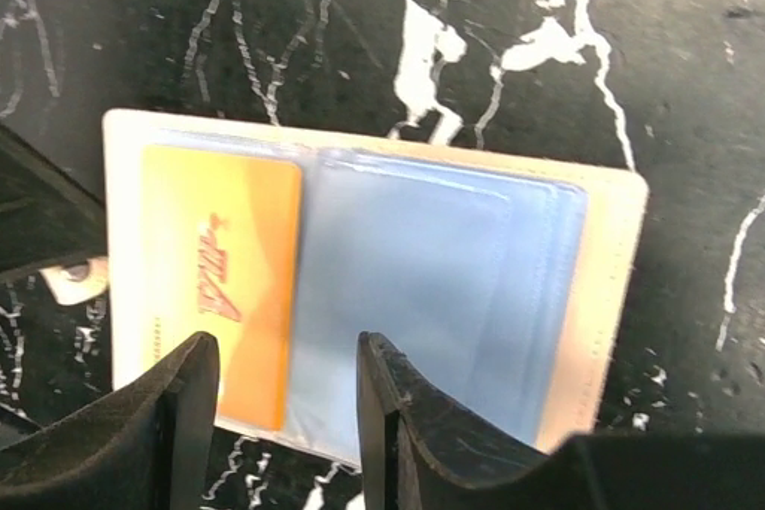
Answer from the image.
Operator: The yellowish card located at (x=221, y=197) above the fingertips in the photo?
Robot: Yes.
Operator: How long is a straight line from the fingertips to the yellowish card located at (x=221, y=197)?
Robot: I estimate 6.4 cm.
